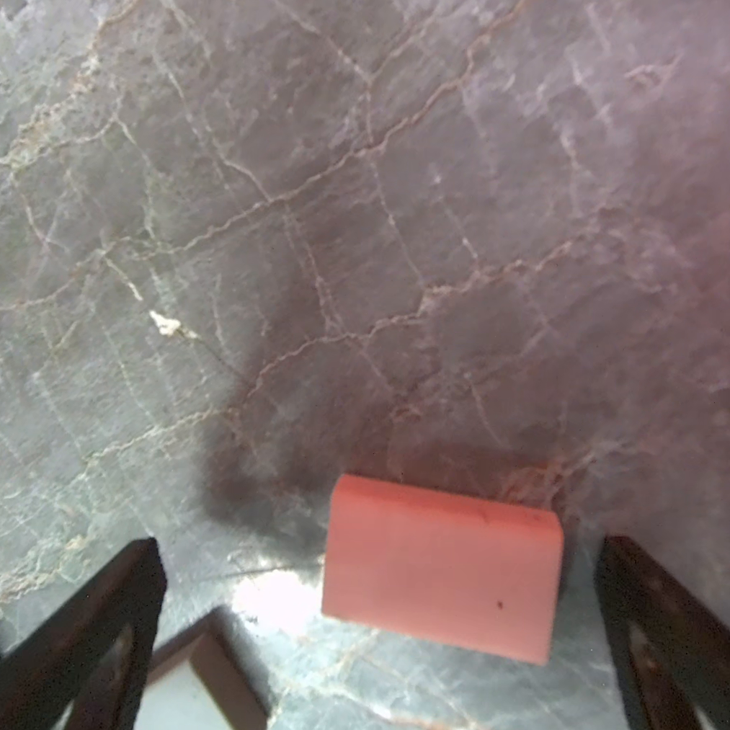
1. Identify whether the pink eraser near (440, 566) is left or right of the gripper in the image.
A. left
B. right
B. right
